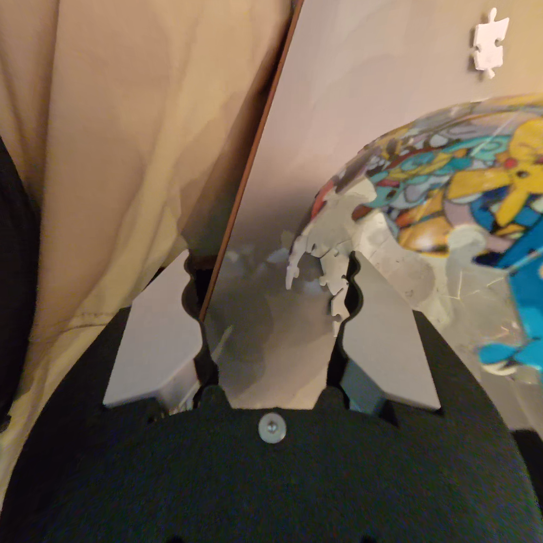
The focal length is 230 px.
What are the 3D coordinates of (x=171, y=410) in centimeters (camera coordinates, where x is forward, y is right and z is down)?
(6.4, -2.8, 3.9)

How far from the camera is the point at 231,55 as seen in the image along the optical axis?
0.118 metres

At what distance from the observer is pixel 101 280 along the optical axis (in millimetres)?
119

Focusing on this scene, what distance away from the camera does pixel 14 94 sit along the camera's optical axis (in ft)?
0.308

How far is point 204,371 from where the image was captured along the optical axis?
74 millimetres

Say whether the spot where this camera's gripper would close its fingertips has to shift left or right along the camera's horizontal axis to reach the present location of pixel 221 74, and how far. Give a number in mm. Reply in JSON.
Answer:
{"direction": "left", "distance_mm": 27}

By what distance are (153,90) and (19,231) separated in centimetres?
8.8

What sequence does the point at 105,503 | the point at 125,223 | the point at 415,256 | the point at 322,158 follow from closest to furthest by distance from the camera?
1. the point at 105,503
2. the point at 415,256
3. the point at 125,223
4. the point at 322,158

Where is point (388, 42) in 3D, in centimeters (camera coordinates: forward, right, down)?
(13.9, 7.1, -13.9)

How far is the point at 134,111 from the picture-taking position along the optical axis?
106 mm

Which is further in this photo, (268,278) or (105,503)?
(268,278)

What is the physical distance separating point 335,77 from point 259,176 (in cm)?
7.4

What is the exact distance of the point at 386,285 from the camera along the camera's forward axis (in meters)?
0.100

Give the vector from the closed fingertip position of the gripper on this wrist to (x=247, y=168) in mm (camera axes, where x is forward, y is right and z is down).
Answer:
(-24, -14, -43)

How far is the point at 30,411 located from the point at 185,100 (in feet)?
0.579

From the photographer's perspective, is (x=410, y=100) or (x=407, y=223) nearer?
(x=407, y=223)

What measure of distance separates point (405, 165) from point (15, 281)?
0.522 ft

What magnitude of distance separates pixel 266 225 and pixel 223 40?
0.095m

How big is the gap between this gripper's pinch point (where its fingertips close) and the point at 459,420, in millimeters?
119

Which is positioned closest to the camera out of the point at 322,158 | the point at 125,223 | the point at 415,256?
the point at 415,256

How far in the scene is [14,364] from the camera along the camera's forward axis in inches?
4.19

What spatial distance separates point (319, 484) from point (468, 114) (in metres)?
0.097

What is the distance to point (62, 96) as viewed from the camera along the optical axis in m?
0.094

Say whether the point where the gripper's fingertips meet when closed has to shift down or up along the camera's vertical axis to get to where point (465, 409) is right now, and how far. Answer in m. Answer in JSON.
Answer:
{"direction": "down", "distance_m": 0.050}

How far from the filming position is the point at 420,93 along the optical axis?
15.0 centimetres

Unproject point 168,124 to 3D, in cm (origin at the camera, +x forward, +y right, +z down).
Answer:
(11.4, -5.1, -7.4)

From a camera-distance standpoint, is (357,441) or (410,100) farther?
(410,100)
